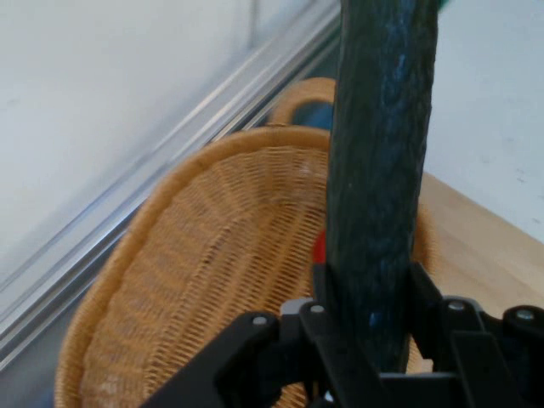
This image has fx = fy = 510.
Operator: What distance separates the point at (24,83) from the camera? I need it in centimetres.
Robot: 49.7 cm
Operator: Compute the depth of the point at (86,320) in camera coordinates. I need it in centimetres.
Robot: 45.1 cm
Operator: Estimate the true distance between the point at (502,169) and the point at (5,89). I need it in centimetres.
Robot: 50.1 cm
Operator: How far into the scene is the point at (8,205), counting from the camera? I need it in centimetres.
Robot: 57.9 cm
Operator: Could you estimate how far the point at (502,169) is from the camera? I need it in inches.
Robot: 21.5 in
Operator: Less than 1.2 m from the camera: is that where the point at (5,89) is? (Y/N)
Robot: Y
